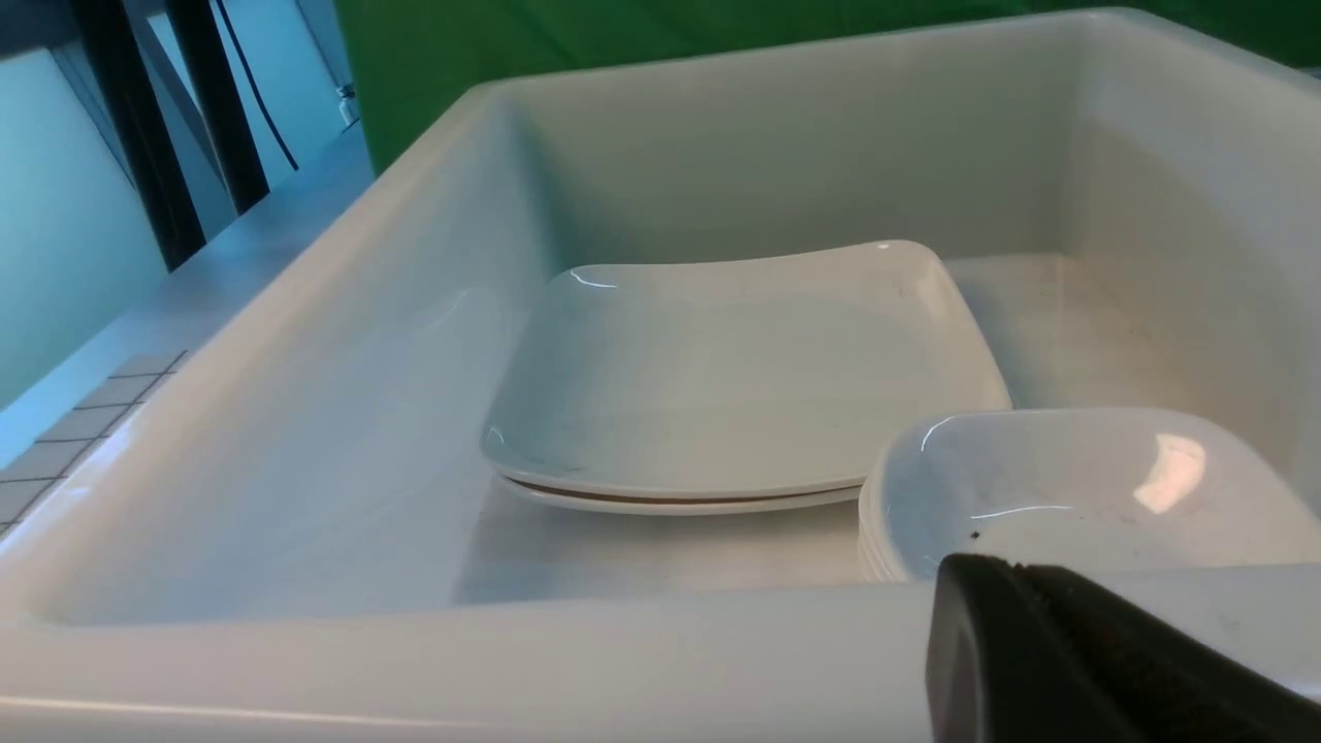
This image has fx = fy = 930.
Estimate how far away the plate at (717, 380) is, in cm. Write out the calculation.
True size ≈ 24.2 cm
Opposite edges: (495, 396), (991, 355)
Size in the image = √((991 - 495)² + (396 - 355)²) = 498 px
Depth = focal length · true size / size in the image = 930 · 24.2 / 498 = 45.2 cm
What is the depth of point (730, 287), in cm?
56.7
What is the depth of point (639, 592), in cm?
36.3
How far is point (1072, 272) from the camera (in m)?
0.566
